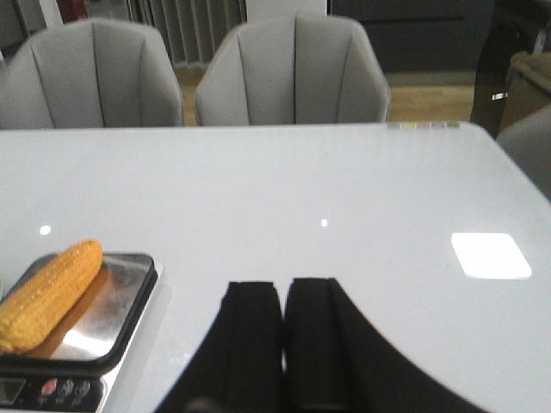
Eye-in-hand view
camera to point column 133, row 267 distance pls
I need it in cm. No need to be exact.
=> 46 centimeters
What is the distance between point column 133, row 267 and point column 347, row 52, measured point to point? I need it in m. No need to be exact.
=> 0.80 meters
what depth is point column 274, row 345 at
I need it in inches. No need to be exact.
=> 3 inches
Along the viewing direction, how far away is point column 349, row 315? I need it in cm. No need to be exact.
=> 9 centimeters
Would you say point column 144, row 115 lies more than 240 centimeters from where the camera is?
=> No
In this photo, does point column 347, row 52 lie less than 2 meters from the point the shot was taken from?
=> Yes
